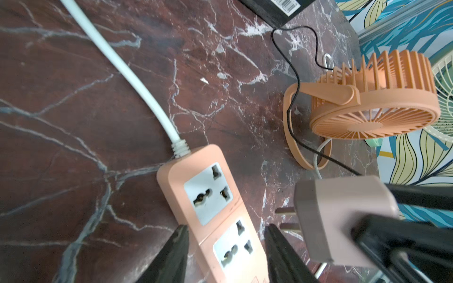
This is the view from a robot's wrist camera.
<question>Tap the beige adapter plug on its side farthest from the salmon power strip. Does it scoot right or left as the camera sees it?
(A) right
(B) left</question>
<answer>(B)</answer>
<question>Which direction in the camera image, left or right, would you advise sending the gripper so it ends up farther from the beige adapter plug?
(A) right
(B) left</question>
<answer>(B)</answer>
